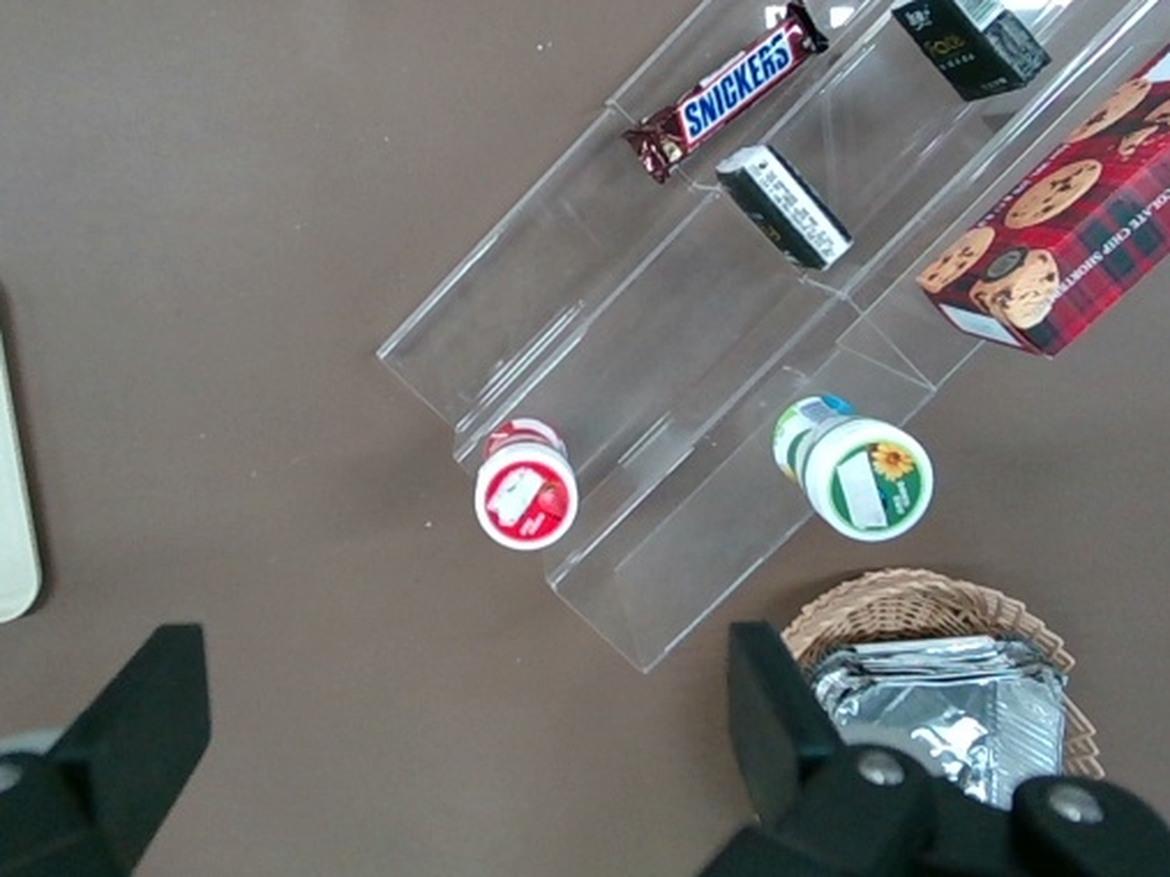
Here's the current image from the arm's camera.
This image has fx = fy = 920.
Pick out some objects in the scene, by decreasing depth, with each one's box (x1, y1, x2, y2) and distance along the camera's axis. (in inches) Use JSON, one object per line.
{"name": "wicker basket", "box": [782, 570, 1105, 780], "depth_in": 24.6}
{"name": "chocolate candy bar", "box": [625, 0, 828, 182], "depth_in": 20.5}
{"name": "small black box", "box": [715, 145, 852, 270], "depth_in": 17.7}

